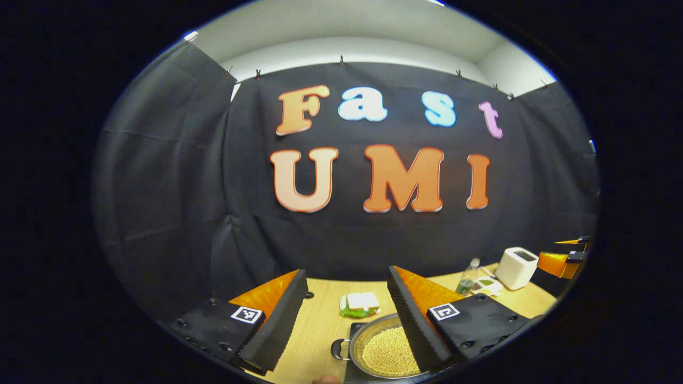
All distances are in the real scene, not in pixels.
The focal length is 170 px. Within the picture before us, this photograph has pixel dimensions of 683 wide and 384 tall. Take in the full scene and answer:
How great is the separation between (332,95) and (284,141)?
35.6 centimetres

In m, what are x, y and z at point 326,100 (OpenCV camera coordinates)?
(-0.067, -0.516, 0.719)

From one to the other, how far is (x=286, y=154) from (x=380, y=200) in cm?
46.0

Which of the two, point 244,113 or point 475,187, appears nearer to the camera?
point 475,187

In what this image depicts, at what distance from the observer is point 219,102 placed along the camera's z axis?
606 millimetres

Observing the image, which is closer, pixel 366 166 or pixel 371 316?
pixel 371 316

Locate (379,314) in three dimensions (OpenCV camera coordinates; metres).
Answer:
(0.132, 0.457, 0.420)

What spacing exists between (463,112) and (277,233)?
46.71 inches

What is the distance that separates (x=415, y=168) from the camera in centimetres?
65.0

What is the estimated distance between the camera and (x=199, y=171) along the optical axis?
525 millimetres

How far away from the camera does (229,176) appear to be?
2.187ft

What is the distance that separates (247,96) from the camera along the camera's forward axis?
726 mm

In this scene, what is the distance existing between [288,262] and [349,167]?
580 mm

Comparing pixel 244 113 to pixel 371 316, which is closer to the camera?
pixel 371 316

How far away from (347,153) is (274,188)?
36.3 cm

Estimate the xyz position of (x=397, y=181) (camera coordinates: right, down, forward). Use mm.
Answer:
(233, -57, 660)

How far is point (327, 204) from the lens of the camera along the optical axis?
27.35 inches

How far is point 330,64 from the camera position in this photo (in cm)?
74.8

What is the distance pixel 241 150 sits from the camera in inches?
27.35

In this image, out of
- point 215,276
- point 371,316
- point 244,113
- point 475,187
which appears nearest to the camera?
point 371,316

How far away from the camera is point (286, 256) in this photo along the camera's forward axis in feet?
2.433

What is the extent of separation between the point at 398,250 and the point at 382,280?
0.653 ft

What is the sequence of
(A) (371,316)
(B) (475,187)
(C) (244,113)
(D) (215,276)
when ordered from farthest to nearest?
1. (C) (244,113)
2. (B) (475,187)
3. (D) (215,276)
4. (A) (371,316)
